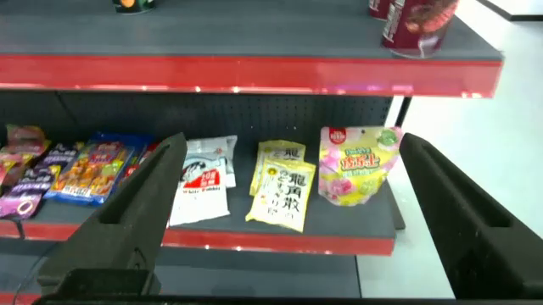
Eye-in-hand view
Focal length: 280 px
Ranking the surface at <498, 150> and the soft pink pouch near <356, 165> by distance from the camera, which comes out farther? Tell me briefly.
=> The surface at <498, 150> is further.
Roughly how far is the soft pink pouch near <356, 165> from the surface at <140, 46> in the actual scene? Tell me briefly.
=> Approximately 46.0 cm.
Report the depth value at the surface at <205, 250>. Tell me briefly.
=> Its depth is about 101.9 cm.
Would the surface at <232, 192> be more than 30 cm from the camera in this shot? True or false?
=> true
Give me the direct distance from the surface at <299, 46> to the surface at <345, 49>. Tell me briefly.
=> Roughly 5.4 cm in a straight line.
